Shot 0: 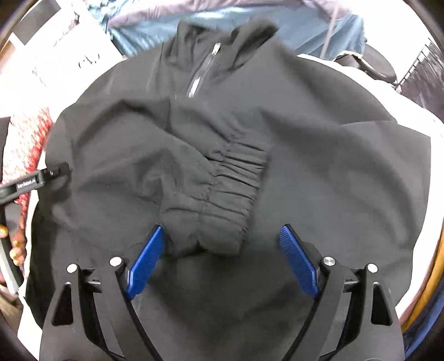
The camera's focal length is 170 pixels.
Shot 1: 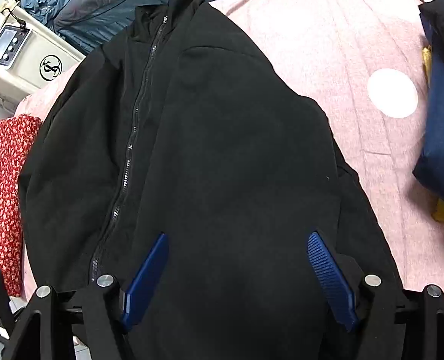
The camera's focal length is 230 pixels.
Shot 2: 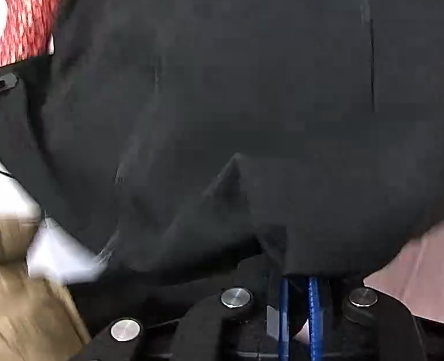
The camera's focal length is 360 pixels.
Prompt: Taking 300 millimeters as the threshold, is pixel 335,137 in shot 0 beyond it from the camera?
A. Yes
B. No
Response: B

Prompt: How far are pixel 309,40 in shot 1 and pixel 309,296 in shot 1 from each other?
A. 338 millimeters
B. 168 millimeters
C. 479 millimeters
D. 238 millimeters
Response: A

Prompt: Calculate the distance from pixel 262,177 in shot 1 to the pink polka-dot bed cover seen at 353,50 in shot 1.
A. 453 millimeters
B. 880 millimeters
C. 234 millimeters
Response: C

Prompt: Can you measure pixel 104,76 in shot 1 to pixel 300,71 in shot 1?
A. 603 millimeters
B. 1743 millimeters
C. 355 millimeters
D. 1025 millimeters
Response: C

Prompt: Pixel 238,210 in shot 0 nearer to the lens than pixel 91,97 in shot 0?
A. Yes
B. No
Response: A

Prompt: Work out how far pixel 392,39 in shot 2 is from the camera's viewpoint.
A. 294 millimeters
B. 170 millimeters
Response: B

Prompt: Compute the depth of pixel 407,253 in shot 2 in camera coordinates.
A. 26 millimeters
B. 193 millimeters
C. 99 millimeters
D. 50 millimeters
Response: B

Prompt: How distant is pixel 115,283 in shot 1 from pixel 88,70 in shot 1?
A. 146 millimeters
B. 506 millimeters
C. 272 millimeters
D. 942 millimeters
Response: B

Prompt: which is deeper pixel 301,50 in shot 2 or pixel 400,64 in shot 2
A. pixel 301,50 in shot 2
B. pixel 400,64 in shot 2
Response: A

